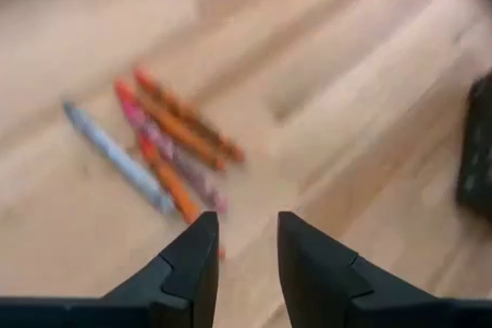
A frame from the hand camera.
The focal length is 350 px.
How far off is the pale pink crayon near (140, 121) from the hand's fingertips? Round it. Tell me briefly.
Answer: 5 in, roughly.
